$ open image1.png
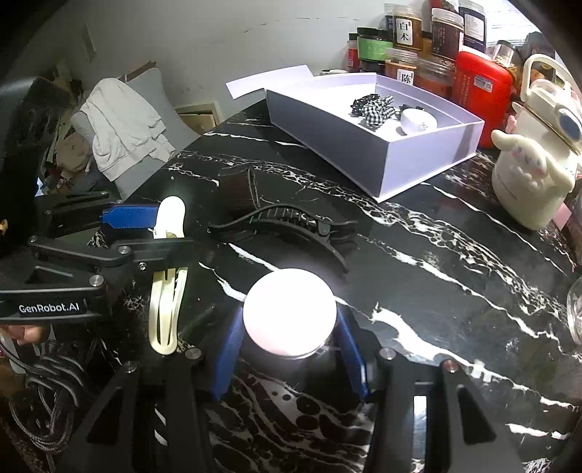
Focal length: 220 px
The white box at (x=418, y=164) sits 170mm from the camera.
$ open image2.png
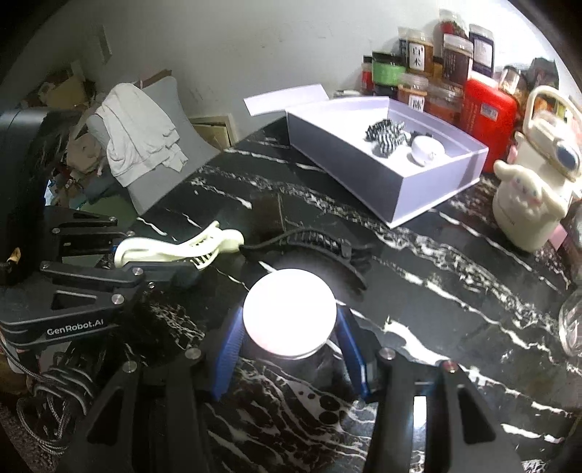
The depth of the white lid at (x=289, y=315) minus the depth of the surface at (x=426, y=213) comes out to -99mm.
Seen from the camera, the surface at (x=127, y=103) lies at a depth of 560mm.
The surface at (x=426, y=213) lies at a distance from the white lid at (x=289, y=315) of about 196mm.
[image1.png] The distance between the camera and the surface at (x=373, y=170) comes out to 164mm.
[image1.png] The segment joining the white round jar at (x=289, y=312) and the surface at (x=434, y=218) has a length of 149mm.
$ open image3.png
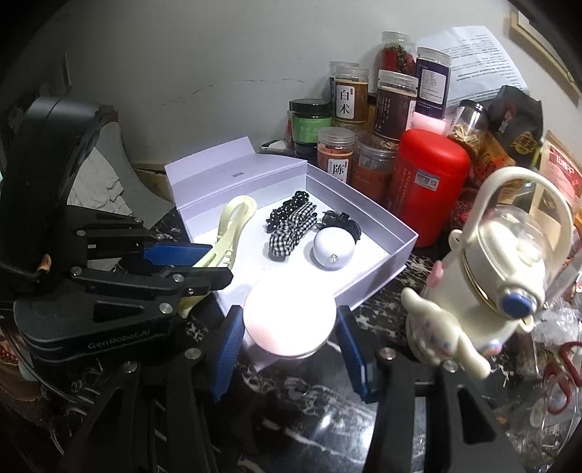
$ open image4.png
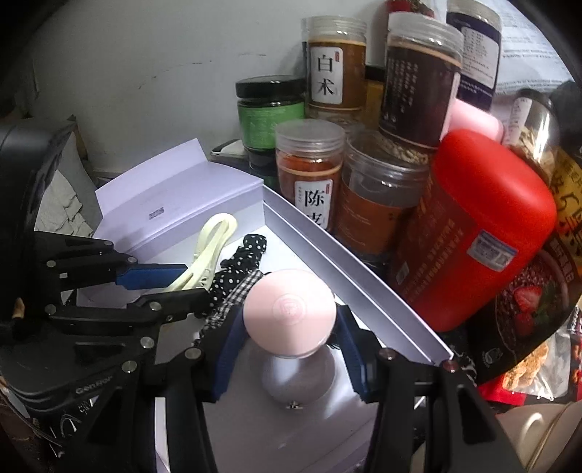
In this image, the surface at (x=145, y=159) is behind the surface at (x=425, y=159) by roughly 386mm.
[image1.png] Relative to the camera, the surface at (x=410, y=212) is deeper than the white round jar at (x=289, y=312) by 58mm.
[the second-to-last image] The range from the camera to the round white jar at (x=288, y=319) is 111mm.
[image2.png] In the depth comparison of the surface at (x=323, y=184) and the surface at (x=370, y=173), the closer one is the surface at (x=370, y=173).
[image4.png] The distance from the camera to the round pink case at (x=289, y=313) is 112mm.
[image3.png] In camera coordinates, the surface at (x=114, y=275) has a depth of 88mm.
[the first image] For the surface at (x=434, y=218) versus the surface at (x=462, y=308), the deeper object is the surface at (x=434, y=218).
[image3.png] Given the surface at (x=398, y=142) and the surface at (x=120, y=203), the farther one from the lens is the surface at (x=120, y=203).
